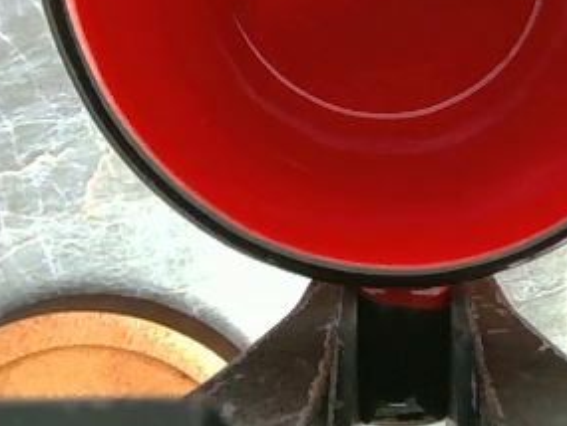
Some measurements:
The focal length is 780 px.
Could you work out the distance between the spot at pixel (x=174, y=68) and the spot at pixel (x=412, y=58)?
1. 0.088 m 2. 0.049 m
2
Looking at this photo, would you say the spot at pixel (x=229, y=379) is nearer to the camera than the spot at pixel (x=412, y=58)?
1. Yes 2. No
1
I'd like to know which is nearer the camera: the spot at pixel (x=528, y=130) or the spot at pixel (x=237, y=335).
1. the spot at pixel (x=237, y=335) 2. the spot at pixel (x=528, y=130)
2
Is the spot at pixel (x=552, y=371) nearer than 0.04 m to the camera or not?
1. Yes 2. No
2
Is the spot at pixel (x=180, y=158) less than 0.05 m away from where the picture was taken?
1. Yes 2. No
2
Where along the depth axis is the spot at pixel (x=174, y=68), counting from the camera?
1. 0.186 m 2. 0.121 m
2
